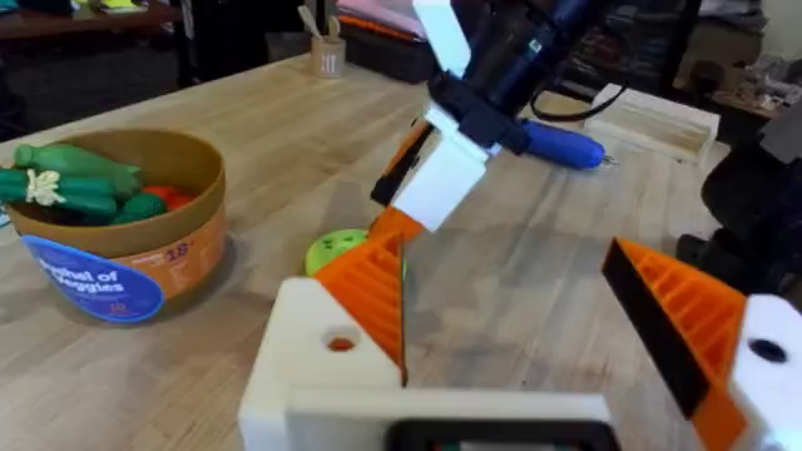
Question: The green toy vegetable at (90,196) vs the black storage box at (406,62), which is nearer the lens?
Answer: green toy vegetable

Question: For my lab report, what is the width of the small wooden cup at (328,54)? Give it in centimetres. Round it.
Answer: 6

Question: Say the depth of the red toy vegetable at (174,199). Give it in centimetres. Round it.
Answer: 37

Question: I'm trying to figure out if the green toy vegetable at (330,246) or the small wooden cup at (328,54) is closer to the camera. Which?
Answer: green toy vegetable

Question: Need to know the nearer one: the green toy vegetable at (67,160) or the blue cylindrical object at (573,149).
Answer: green toy vegetable

